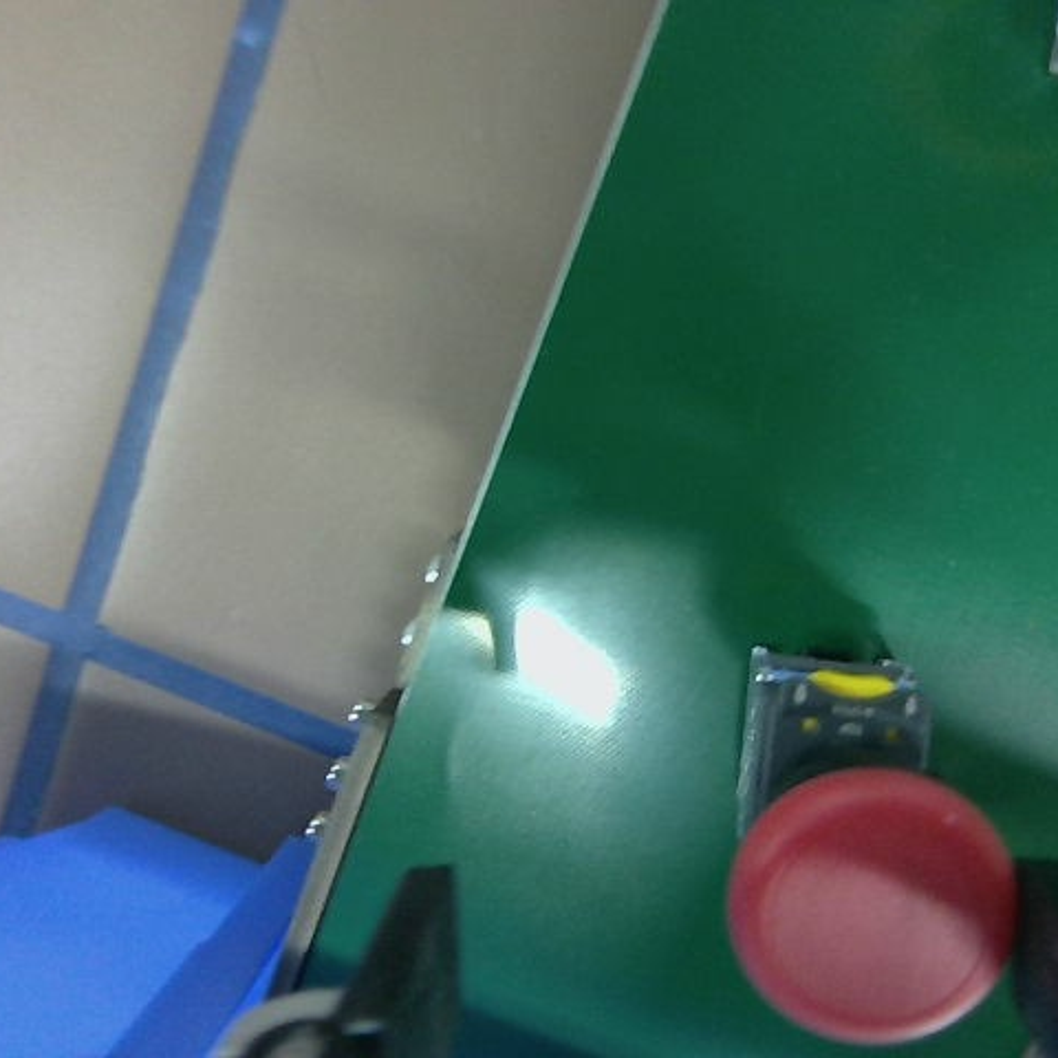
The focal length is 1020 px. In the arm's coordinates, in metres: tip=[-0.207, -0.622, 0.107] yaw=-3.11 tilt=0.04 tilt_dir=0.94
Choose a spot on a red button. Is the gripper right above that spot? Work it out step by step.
Red button: pixel (871, 907)
Where the gripper would land: (726, 899)
Gap right in the picture ~ 0.021 m
Gap up in the picture ~ 0.004 m
Picture right, in the arm's axes = (cos(yaw), sin(yaw)) = (cos(-3.11), sin(-3.11)) = (-1.000, -0.032)
Picture up, in the arm's axes = (-sin(yaw), cos(yaw)) = (0.032, -1.000)
Move = gap right * picture right + gap up * picture up = 0.021 * (-1.000, -0.032) + 0.004 * (0.032, -1.000) = (-0.021, -0.005) m
Target = tip + move = (-0.207, -0.622) + (-0.021, -0.005) = (-0.228, -0.627) m
Length of the move = sqrt((-0.021)**2 + (-0.005)**2) = 0.022 m
Lined up (within 0.02 m)? 0.022 >= 0.02, so no
